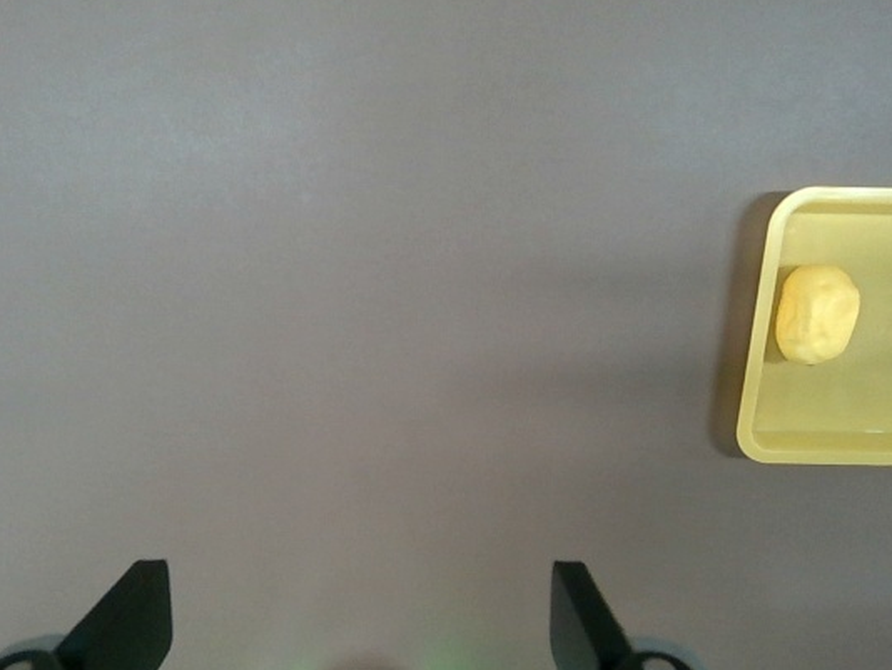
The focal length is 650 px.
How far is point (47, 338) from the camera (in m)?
0.630
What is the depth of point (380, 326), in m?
0.618
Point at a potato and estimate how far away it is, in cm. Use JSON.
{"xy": [815, 313], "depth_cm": 56.4}
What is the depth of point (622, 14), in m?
0.548
